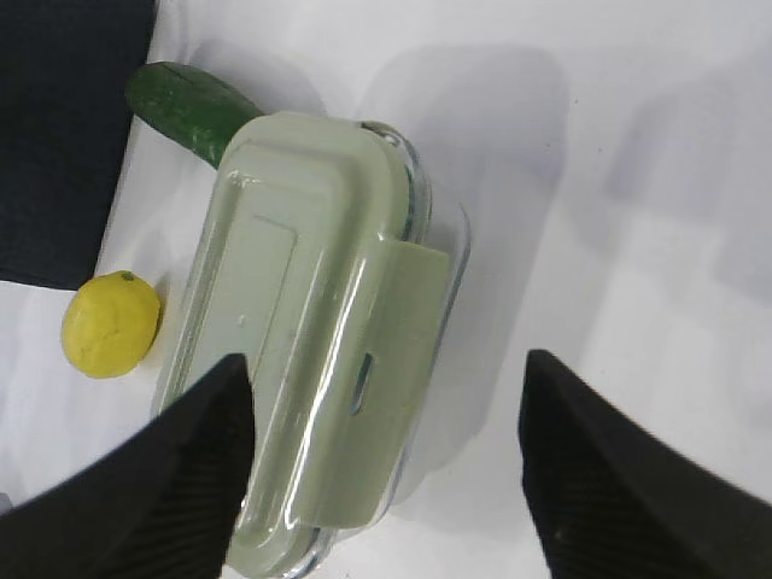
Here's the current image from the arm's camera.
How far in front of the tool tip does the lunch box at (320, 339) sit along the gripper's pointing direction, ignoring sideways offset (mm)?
48
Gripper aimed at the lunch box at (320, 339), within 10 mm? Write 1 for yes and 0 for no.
0
